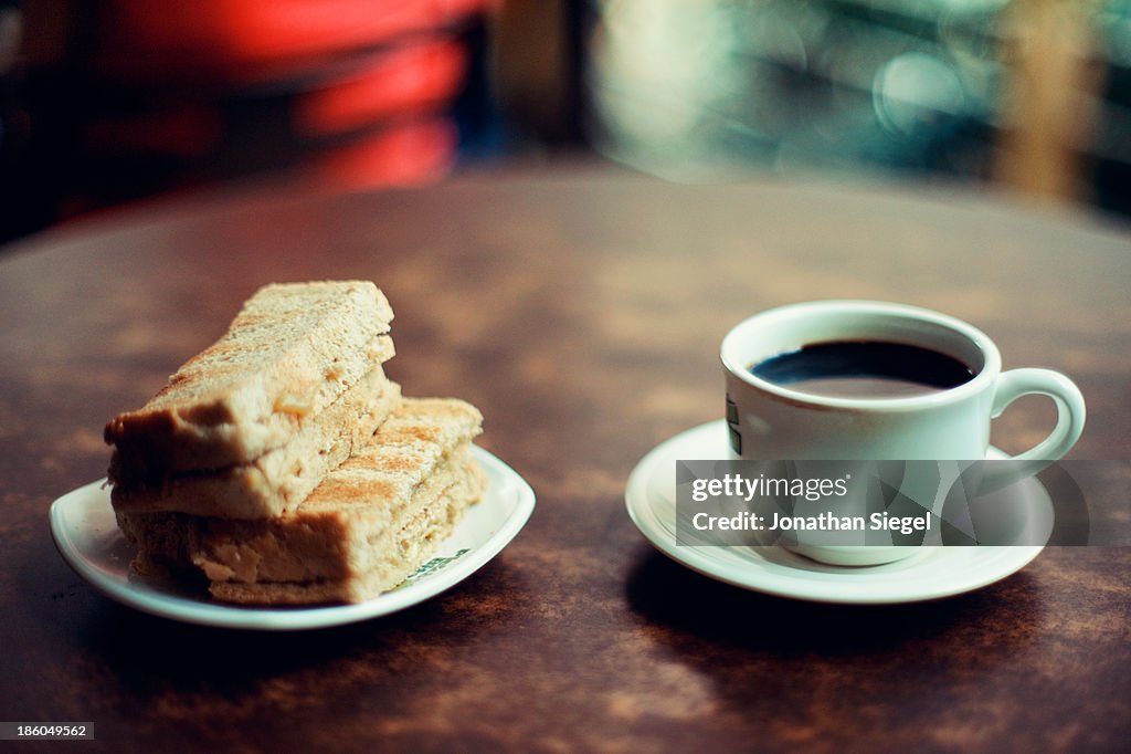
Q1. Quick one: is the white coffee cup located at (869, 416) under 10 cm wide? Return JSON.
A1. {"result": true}

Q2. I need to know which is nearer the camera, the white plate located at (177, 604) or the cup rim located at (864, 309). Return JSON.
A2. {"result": "white plate"}

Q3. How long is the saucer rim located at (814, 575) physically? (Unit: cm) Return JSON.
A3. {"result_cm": 12.0}

